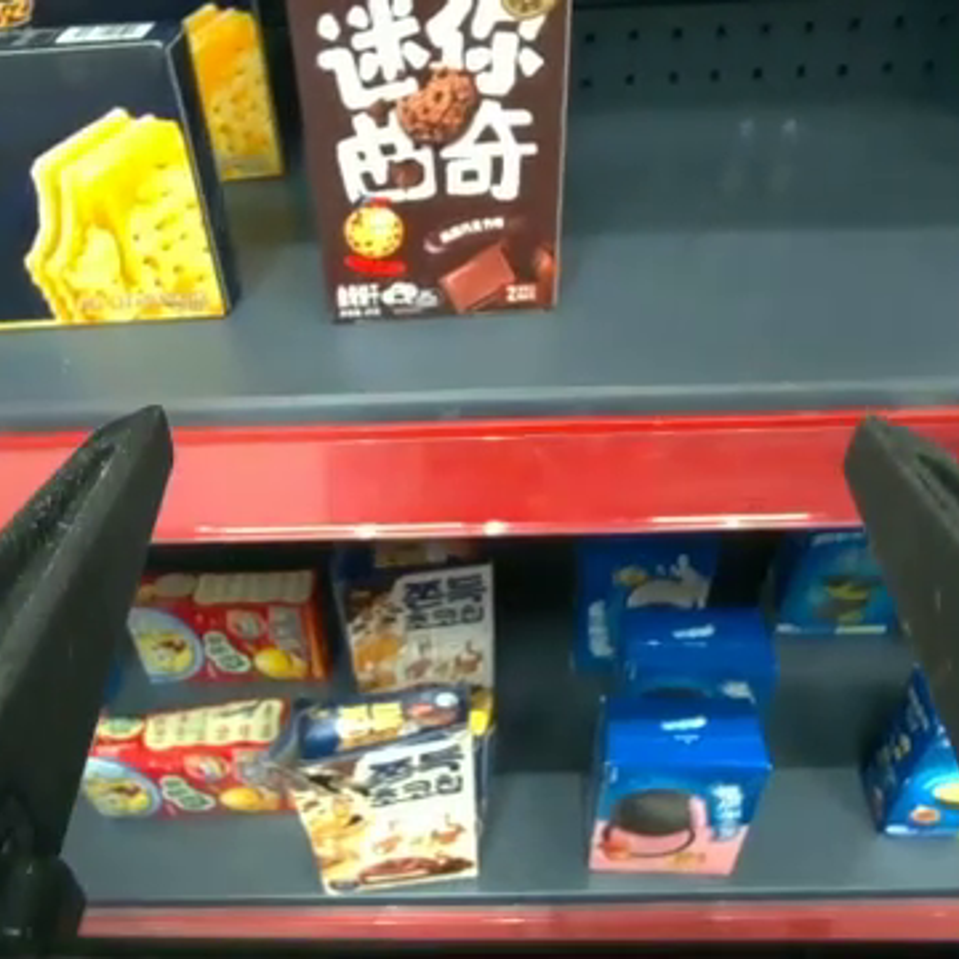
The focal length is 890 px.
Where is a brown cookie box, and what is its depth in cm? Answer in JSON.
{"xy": [430, 75], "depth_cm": 28.1}
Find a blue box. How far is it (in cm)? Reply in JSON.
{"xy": [643, 571], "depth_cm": 61.1}
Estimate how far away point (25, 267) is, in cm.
32.3
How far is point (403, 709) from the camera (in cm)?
49.6
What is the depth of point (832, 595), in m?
0.653
